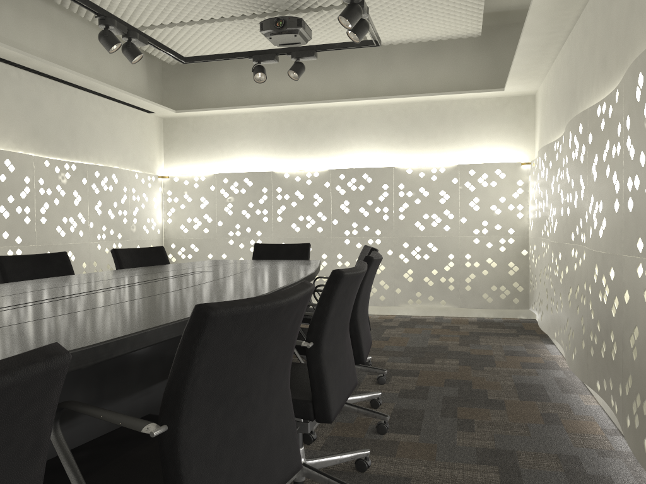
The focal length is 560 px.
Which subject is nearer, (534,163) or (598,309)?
(598,309)

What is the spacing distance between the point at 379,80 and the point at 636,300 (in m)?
3.89

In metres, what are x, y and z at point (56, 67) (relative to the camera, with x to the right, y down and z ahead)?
(-1.89, -1.24, 3.97)

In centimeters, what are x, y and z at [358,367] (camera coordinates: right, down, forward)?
(20, 71, 314)

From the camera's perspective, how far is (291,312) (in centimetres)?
117

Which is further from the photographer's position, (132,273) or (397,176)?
(397,176)

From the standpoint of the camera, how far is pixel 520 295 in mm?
4959

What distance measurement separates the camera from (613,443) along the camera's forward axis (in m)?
2.22

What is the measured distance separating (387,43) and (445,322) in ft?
8.35

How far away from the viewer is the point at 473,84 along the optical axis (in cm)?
514

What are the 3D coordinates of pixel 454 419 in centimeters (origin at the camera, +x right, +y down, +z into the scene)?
(59, 80, 251)

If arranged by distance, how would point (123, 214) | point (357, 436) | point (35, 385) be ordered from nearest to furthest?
point (35, 385) < point (357, 436) < point (123, 214)

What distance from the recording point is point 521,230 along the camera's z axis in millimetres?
4951

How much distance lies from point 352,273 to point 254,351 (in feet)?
2.10

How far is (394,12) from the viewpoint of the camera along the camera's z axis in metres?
4.28

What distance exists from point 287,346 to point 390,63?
4562mm

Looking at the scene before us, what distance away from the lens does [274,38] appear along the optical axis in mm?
4135

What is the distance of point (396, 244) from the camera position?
5.21 m

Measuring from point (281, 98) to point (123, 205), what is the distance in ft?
6.06

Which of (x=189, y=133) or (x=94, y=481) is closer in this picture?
(x=94, y=481)

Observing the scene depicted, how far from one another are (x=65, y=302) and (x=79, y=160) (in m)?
3.26

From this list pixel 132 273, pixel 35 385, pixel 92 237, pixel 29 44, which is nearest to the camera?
pixel 35 385

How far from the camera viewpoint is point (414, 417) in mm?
2544
